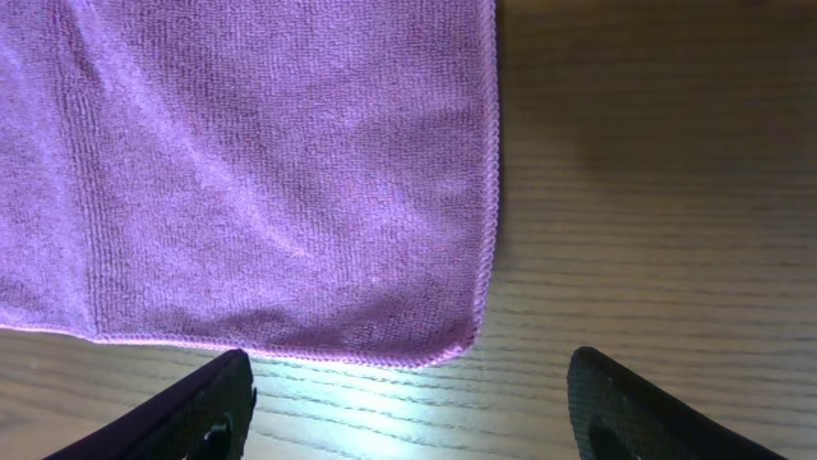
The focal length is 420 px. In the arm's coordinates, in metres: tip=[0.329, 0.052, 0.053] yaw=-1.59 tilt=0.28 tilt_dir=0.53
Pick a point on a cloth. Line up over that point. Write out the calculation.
Cloth: at (248, 141)
Going straight down, the gripper lands at: (427, 300)
Offset right in the image ≈ -0.067 m
Offset up in the image ≈ 0.055 m
Image right, in the arm's axes = (cos(yaw), sin(yaw)) = (cos(-1.59), sin(-1.59)) = (-0.019, -1.000)
Image up, in the arm's axes = (-sin(yaw), cos(yaw)) = (1.000, -0.019)
Move = offset right * image right + offset up * image up = -0.067 * (-0.019, -1.000) + 0.055 * (1.000, -0.019) = (0.056, 0.066) m
Goal = tip + move = (0.329, 0.052) + (0.056, 0.066) = (0.385, 0.118) m
Distance to move = sqrt(0.056^2 + 0.066^2) = 0.087 m
Already lined up (within 0.02 m)? 0.087 >= 0.02, so no
